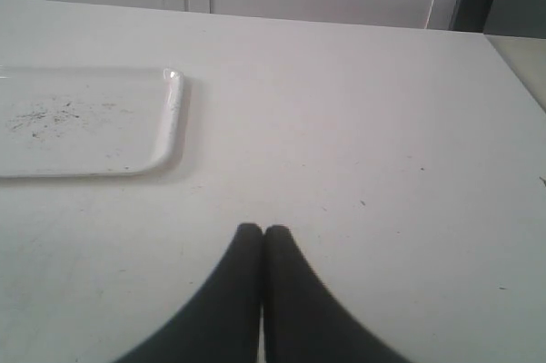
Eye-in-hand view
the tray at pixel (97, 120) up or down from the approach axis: down
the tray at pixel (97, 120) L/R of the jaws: left
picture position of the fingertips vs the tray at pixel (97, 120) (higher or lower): lower
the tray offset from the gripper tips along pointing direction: 33.0 centimeters
